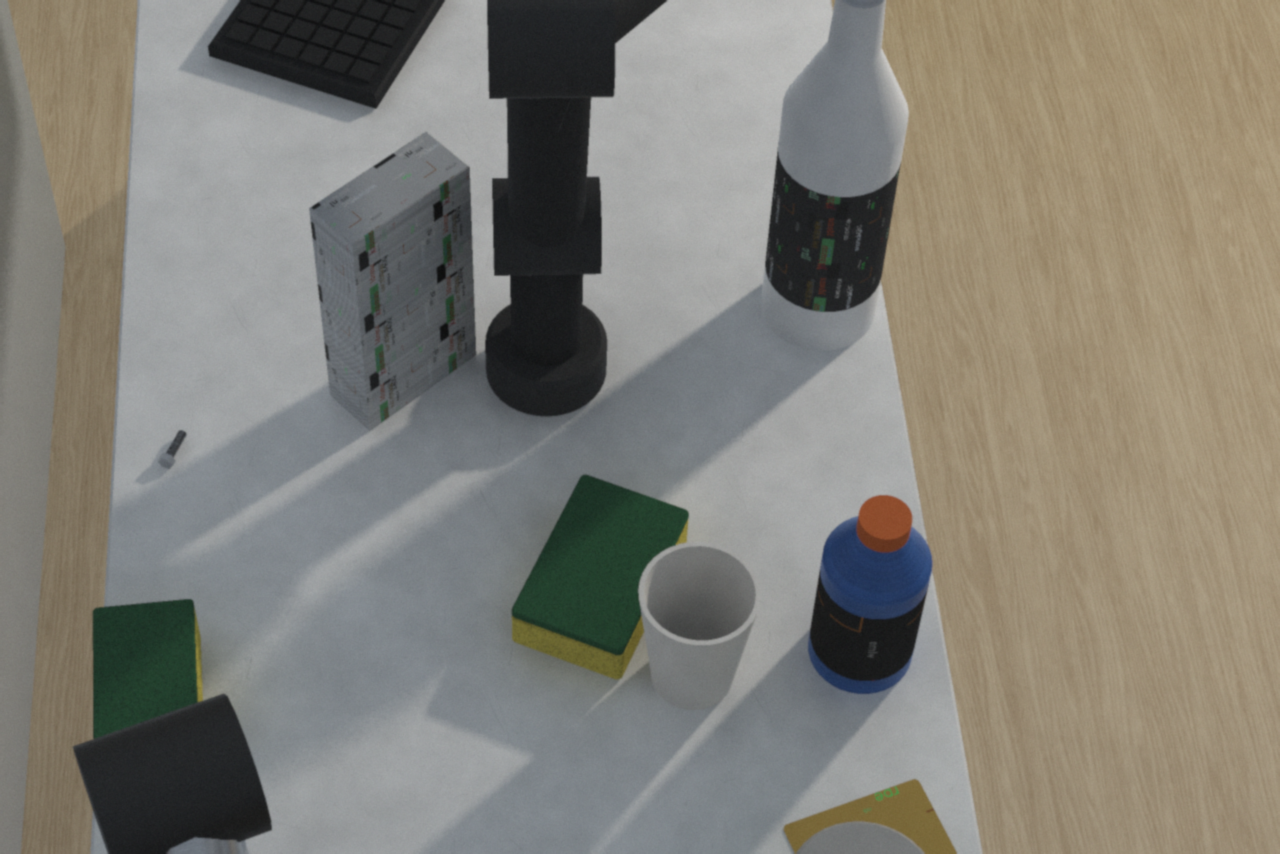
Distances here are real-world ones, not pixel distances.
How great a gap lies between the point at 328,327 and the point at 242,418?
96 mm

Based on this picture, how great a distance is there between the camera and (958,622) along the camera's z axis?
8.450 ft

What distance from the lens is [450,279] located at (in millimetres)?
1539

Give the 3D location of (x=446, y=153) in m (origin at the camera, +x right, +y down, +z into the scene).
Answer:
(-0.114, -0.162, 1.481)

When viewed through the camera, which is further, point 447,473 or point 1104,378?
point 1104,378

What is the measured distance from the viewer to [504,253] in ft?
4.843

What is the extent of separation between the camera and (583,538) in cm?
149.8

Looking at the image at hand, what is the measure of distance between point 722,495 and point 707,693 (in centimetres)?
15.8

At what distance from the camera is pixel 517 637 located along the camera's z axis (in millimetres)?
1485

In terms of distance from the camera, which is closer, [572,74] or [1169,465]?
[572,74]

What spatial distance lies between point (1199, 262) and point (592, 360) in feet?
4.823

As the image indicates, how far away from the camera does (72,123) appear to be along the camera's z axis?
295.0cm

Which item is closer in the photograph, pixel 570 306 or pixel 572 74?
pixel 572 74

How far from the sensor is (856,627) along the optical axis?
1.423m

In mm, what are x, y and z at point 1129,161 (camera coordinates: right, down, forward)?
(580, -314, 2967)

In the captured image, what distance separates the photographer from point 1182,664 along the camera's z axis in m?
2.554

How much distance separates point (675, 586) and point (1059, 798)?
111.3 cm
